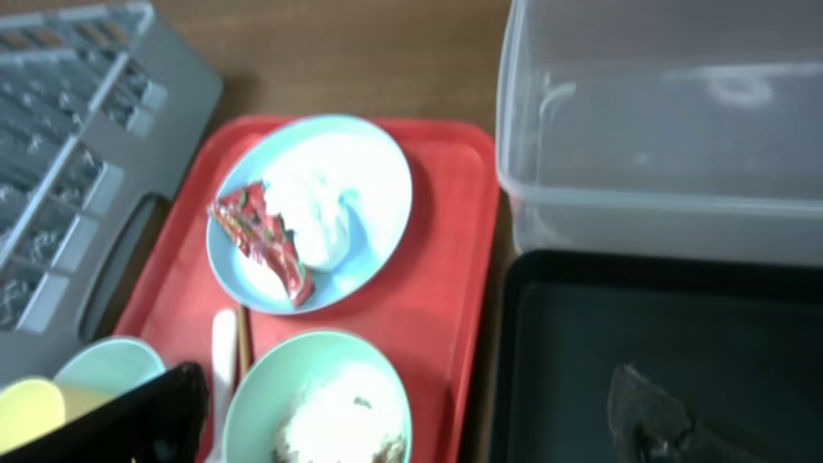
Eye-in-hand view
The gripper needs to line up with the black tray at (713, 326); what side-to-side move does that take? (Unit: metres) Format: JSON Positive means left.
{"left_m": -0.191}
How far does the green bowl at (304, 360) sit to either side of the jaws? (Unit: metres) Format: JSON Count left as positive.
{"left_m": 0.071}
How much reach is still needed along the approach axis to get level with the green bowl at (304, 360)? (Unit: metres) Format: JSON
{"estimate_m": 0.148}
